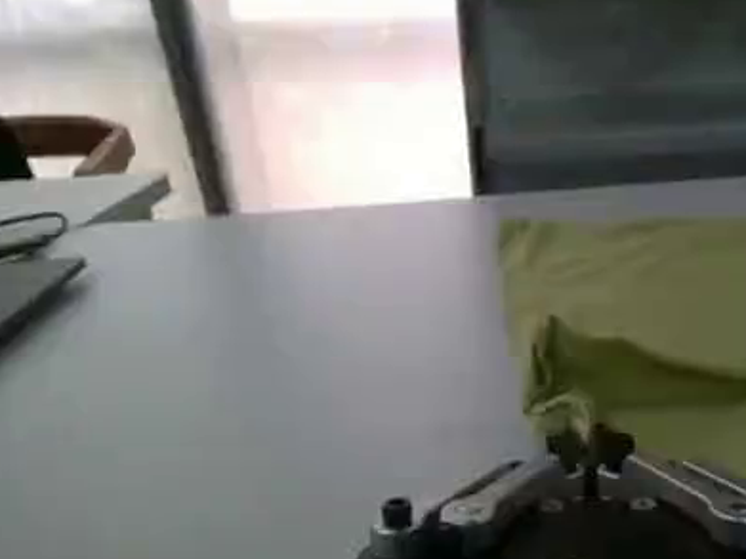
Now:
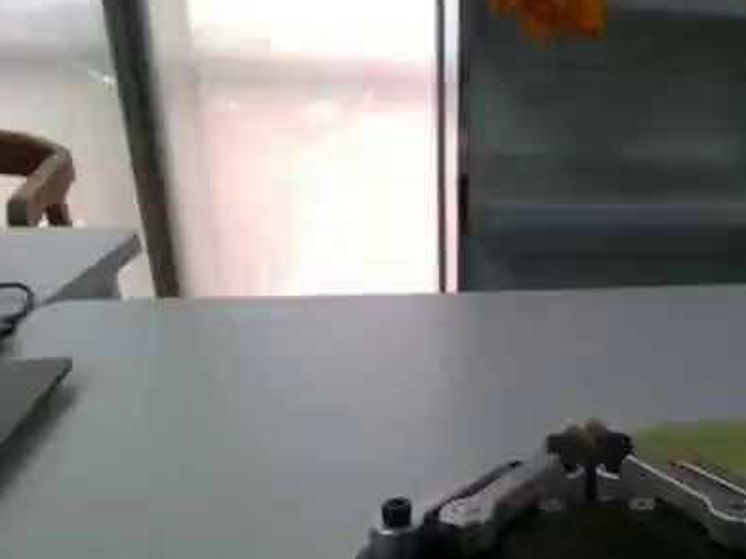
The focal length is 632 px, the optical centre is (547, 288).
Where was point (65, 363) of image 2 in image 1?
[78, 261]
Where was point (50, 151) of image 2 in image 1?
[111, 129]
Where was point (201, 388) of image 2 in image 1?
[196, 276]
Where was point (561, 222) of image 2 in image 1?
[582, 155]
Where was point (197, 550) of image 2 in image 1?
[166, 381]
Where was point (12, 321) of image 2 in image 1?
[45, 237]
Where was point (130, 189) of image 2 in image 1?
[186, 164]
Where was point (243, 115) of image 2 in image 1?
[281, 84]
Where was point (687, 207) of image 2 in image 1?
[711, 130]
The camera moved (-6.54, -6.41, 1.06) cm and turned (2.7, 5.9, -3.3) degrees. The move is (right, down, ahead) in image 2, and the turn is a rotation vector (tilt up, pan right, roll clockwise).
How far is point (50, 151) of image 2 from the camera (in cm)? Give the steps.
In image 1: (111, 129)
Lens distortion: small
With the camera's turn undone = (111, 129) rotated by (-2.7, -5.9, 3.3) degrees = (24, 120)
Disparity in y = 120 - 151 = -31 px
Pixels from centre = 120 - 288 = -168 px
Depth = (focal length * move down - pixels from centre * move ahead) / disparity = (632 * (-6.41) - (-168) * 1.06) / (-31) = (-4051.12 - (-178.08)) / (-31) = -3873.04 / (-31) = 124.9 cm
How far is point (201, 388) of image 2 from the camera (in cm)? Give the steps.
In image 1: (196, 276)
Lens distortion: small
With the camera's turn undone = (196, 276) rotated by (-2.7, -5.9, 3.3) degrees = (106, 283)
Disparity in y = 283 - 388 = -105 px
Pixels from centre = 283 - 288 = -5 px
Depth = (focal length * move down - pixels from centre * move ahead) / disparity = (632 * (-6.41) - (-5) * 1.06) / (-105) = (-4051.12 - (-5.3)) / (-105) = -4045.82 / (-105) = 38.5 cm
